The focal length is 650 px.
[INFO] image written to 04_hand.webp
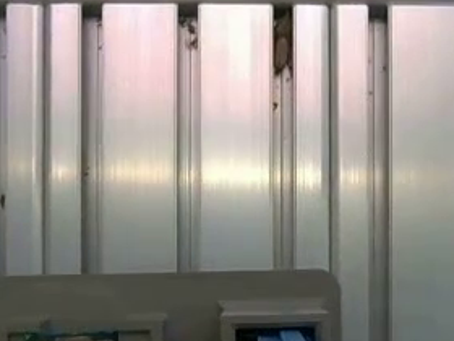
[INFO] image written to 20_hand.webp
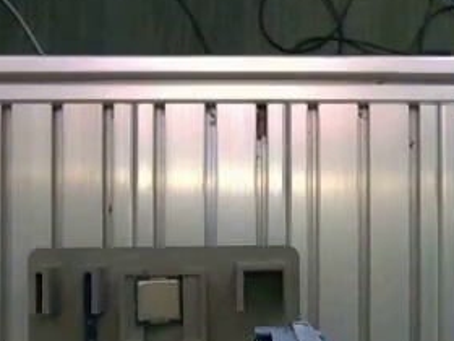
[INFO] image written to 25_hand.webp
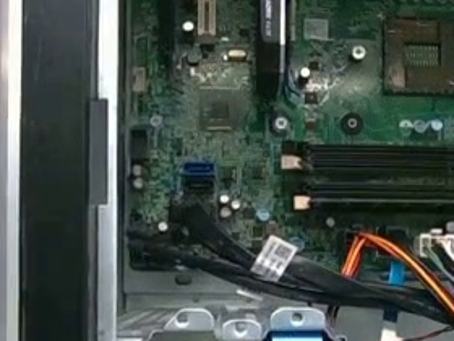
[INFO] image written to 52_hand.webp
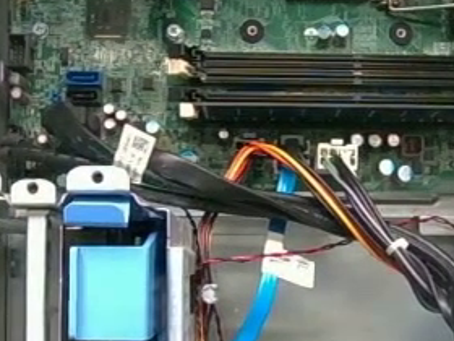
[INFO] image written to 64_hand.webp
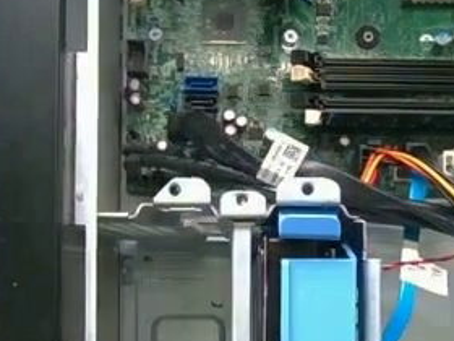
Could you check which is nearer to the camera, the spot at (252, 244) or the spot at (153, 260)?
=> The spot at (252, 244).
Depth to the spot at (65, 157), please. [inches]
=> 6.6 inches.
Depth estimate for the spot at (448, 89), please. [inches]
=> 12.4 inches.
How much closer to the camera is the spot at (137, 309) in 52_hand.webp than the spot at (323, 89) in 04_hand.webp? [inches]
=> 3.9 inches.
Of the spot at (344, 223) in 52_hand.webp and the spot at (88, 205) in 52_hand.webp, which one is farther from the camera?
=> The spot at (344, 223) in 52_hand.webp.
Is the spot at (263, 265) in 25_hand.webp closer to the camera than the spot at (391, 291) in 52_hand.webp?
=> Yes.
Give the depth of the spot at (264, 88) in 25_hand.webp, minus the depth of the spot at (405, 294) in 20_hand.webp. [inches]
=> -7.1 inches.
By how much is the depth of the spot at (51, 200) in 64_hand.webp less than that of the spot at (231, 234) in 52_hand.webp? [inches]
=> 6.0 inches.
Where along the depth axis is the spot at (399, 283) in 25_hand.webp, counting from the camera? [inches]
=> 11.8 inches.
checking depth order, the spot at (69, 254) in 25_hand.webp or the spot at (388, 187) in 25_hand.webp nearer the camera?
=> The spot at (69, 254) in 25_hand.webp.
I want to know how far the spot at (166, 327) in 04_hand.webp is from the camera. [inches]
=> 10.0 inches.
